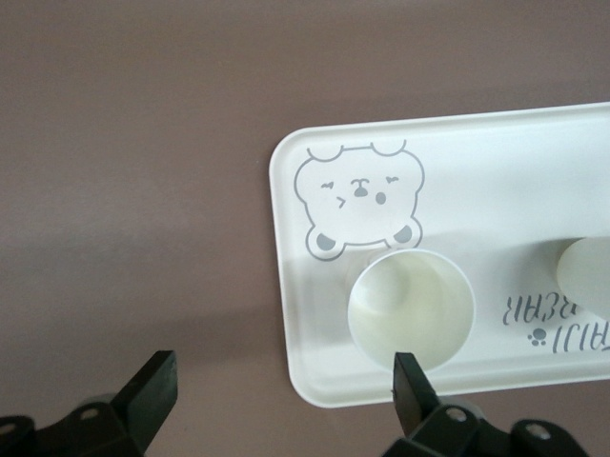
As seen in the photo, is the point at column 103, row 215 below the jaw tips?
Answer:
no
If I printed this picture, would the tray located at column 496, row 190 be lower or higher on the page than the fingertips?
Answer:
higher
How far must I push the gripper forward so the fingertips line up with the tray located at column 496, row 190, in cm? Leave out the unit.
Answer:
13.9
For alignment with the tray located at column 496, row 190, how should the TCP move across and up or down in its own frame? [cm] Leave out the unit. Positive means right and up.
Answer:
16.1, 8.4
